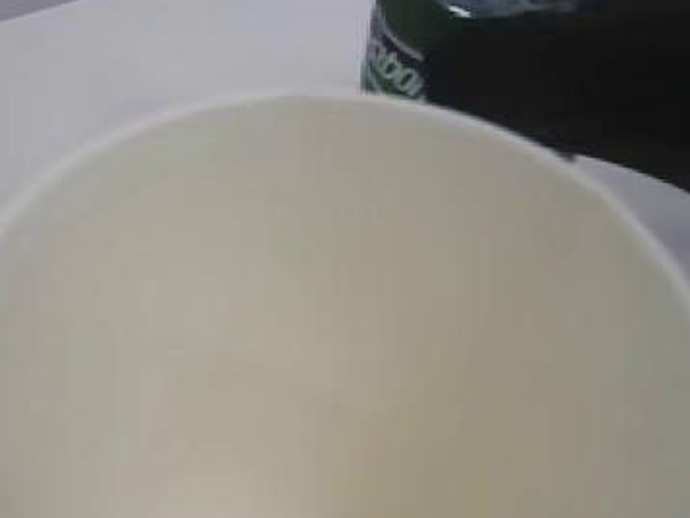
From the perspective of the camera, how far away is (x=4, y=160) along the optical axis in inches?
13.57

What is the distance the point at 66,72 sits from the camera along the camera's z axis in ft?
1.296

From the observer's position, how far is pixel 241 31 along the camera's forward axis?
1.413 feet

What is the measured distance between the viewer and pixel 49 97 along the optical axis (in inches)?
14.92

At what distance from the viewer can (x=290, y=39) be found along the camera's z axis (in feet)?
1.402

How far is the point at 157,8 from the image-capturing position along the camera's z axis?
442 millimetres

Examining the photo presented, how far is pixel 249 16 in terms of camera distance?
0.442 metres
